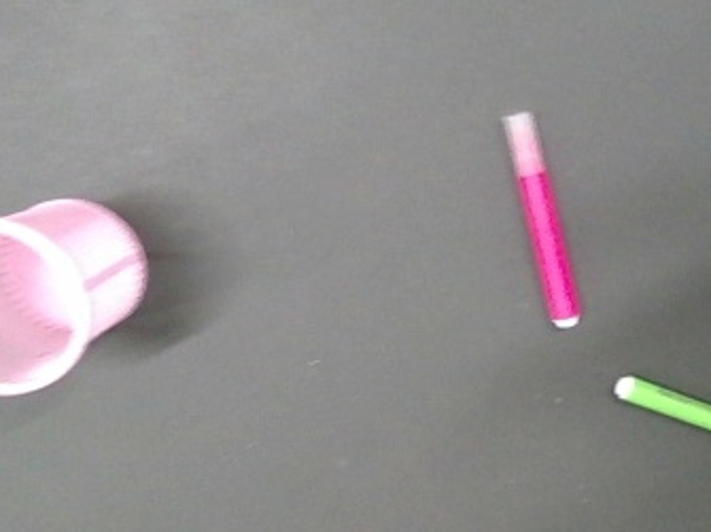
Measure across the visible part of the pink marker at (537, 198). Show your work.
True size ≈ 13.2 cm
Opposite edges: (518, 114), (568, 327)
Size in pixels = √((568 − 518)² + (327 − 114)²) = 219 px
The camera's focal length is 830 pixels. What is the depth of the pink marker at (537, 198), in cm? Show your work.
Distance from the camera = focal length × true size ÷ size in pixels = 830 × 13.2 ÷ 219 = 50.0 cm
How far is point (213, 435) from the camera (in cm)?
53.1
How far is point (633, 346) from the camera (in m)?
0.529
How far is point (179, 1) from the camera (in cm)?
45.3
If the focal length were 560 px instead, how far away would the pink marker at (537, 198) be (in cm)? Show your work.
Distance from the camera = focal length × true size ÷ size in pixels = 560 × 13.2 ÷ 219 = 33.8 cm
